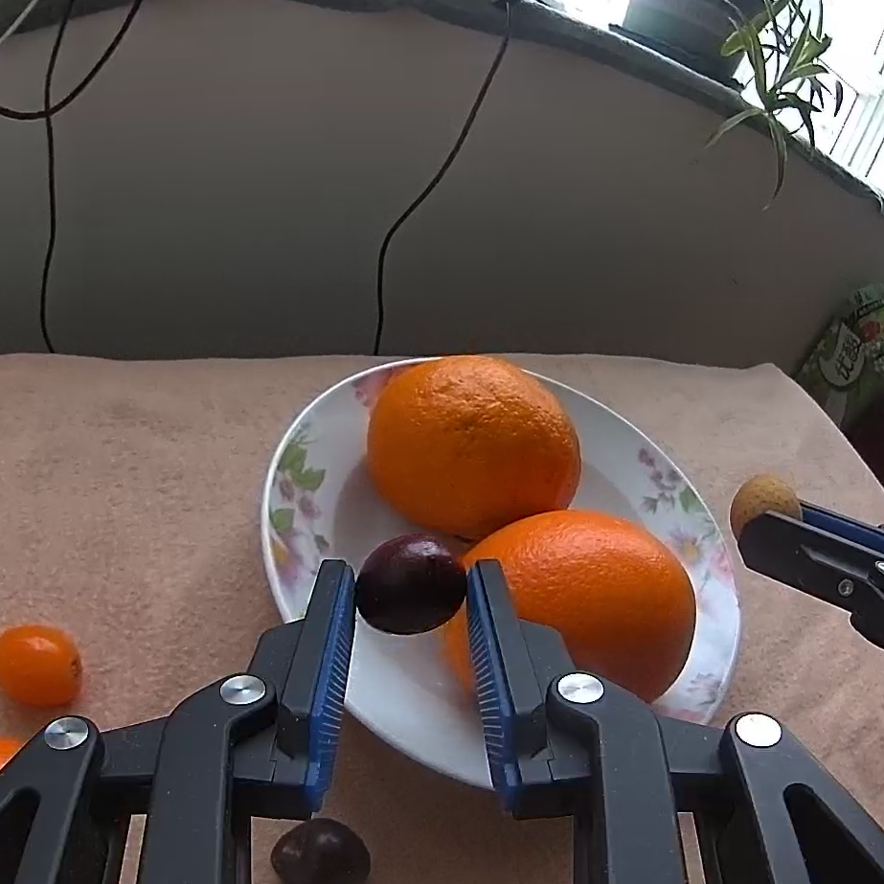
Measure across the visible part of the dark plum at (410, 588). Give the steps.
Real size ≈ 2.1 cm
Endpoints: (387, 541), (431, 630)
Size in pixels = √((431 - 387)² + (630 - 541)²) = 99 px
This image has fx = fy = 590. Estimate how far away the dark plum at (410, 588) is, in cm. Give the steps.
Depth = focal length × real size / size in pixels = 590 × 2.1 / 99 = 12.5 cm
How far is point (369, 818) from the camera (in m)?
0.140
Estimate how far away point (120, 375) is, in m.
0.236
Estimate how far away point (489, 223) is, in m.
0.421
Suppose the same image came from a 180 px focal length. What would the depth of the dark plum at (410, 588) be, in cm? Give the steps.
Depth = focal length × real size / size in pixels = 180 × 2.1 / 99 = 3.8 cm
